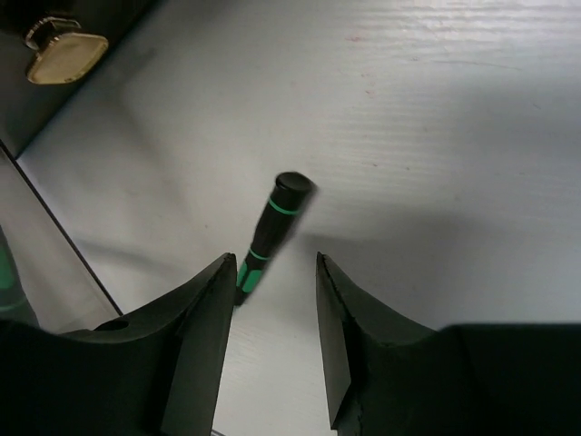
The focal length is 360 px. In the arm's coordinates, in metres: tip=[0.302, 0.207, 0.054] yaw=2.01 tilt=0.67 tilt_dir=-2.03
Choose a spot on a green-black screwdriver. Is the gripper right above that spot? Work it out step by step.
Green-black screwdriver: at (293, 188)
Where the gripper would land: (315, 228)
Offset right in the picture ≈ -0.005 m
Offset up in the picture ≈ 0.024 m
Picture right, in the arm's axes = (cos(yaw), sin(yaw)) = (cos(2.01), sin(2.01)) = (-0.425, 0.905)
Picture up, in the arm's axes = (-sin(yaw), cos(yaw)) = (-0.905, -0.425)
Move = offset right × picture right + offset up × picture up = -0.005 × (-0.425, 0.905) + 0.024 × (-0.905, -0.425) = (-0.020, -0.015) m
Target = tip + move = (0.302, 0.207) + (-0.020, -0.015) = (0.282, 0.192) m
Length of the move = √((-0.020)² + (-0.015)²) = 0.025 m
Lined up (within 0.02 m)? 0.025 ≥ 0.02, so no
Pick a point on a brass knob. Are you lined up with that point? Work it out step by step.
Brass knob: at (67, 50)
Where the gripper would land: (315, 228)
Offset right in the picture ≈ -0.098 m
Offset up in the picture ≈ 0.084 m
Picture right, in the arm's axes = (cos(yaw), sin(yaw)) = (cos(2.01), sin(2.01)) = (-0.425, 0.905)
Picture up, in the arm's axes = (-sin(yaw), cos(yaw)) = (-0.905, -0.425)
Move = offset right × picture right + offset up × picture up = -0.098 × (-0.425, 0.905) + 0.084 × (-0.905, -0.425) = (-0.034, -0.124) m
Target = tip + move = (0.302, 0.207) + (-0.034, -0.124) = (0.268, 0.083) m
Length of the move = √((-0.034)² + (-0.124)²) = 0.129 m
Lined up (within 0.02 m)? 0.129 ≥ 0.02, so no
